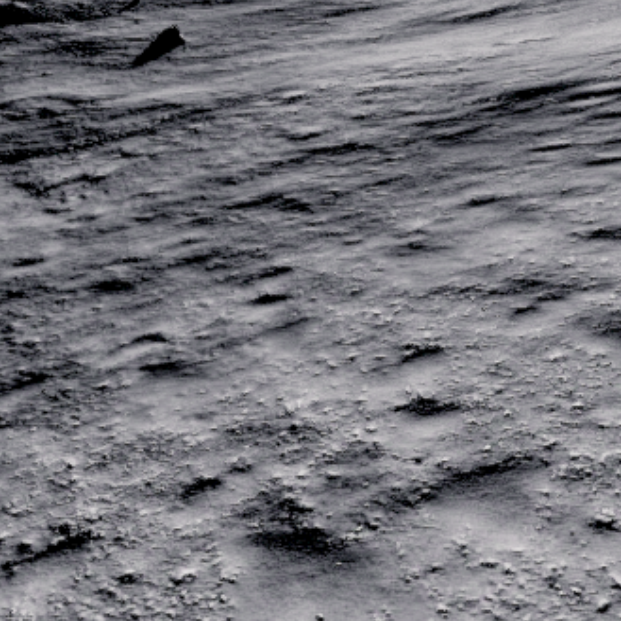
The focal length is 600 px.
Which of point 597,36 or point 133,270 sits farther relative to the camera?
point 597,36

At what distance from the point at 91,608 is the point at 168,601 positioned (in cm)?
69

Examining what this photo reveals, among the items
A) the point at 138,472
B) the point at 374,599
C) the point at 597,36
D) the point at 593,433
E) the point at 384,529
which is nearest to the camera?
the point at 374,599

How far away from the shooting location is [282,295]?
9.40 metres

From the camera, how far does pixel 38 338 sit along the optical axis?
34.0 feet

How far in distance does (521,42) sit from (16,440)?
77.8ft

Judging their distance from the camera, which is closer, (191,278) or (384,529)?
(384,529)

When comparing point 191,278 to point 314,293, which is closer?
point 314,293

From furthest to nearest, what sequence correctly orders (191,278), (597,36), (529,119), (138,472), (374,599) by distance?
1. (597,36)
2. (529,119)
3. (191,278)
4. (138,472)
5. (374,599)

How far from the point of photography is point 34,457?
712 cm

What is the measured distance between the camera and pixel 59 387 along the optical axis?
8.64 meters

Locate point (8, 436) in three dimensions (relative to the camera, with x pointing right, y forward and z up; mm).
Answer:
(-3791, 7760, -1643)

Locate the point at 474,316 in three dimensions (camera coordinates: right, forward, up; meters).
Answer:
(2.00, 7.23, -0.10)

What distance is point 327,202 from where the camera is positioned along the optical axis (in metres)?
12.9

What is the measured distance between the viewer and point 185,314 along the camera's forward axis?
32.1ft

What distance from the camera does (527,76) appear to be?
18.7 meters

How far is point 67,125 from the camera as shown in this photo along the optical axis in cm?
2889

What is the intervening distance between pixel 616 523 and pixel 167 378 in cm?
571

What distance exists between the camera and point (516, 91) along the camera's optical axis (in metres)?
17.3

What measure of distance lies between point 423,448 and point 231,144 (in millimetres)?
16267

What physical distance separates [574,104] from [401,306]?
9525 mm

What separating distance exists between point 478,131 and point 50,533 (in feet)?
41.7

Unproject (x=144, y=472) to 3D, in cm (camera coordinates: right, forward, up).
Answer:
(-172, 624, -172)
